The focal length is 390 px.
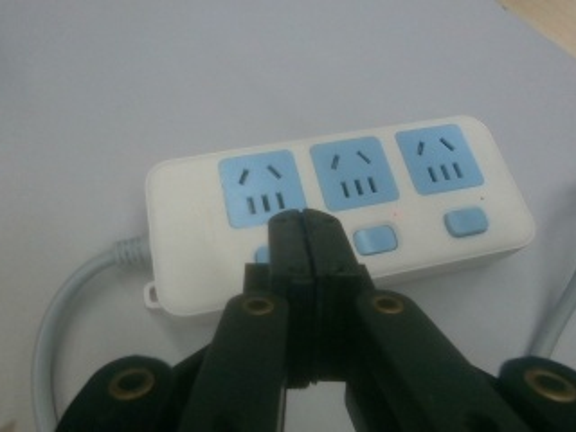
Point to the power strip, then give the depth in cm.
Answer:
(182, 224), 16.2 cm

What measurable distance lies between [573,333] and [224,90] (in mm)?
219

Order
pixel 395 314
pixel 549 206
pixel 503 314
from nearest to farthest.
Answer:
pixel 395 314, pixel 503 314, pixel 549 206

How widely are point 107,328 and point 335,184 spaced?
121mm

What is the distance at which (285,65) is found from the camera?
240mm

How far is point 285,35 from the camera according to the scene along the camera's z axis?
0.820 ft

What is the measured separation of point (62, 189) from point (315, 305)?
170 mm

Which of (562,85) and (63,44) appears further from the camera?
(562,85)

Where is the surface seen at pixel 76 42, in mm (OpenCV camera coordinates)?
(-130, -107, 232)

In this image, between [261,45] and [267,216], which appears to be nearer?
[267,216]

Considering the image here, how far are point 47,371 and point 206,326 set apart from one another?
6.7 cm

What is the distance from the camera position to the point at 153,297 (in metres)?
0.18

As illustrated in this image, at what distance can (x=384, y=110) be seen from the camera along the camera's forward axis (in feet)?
0.77

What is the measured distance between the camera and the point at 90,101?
0.22m

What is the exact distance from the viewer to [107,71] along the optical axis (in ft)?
0.74

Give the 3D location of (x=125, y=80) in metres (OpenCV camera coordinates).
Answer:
(-0.096, -0.080, 0.225)

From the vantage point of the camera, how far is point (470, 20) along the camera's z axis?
27.1 cm

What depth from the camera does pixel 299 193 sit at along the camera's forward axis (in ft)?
0.57
